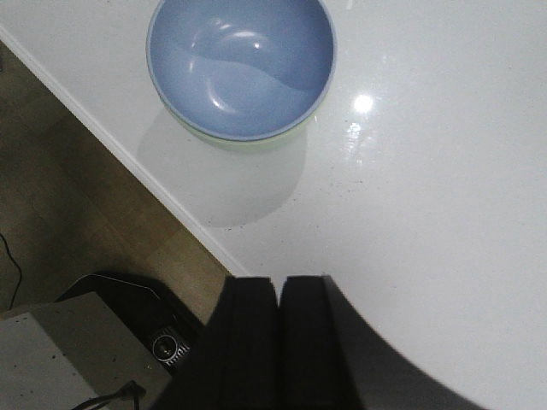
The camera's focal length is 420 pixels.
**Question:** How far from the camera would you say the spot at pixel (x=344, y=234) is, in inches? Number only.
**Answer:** 13.2

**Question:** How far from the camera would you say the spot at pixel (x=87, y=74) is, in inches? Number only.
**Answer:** 15.0

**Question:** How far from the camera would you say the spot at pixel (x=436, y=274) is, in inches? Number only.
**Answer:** 12.9

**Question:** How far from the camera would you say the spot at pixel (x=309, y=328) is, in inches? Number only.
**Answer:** 3.6

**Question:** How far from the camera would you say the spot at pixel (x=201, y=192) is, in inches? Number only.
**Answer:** 13.6

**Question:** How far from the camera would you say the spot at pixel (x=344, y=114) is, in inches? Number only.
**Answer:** 14.6

